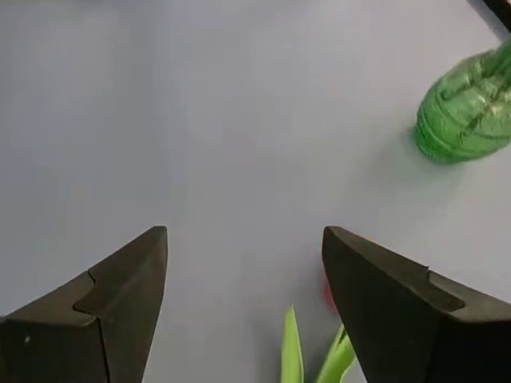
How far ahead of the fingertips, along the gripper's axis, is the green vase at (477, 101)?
15.7 cm
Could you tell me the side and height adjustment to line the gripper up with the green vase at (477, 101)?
Right by 17.3 cm, up by 2.3 cm
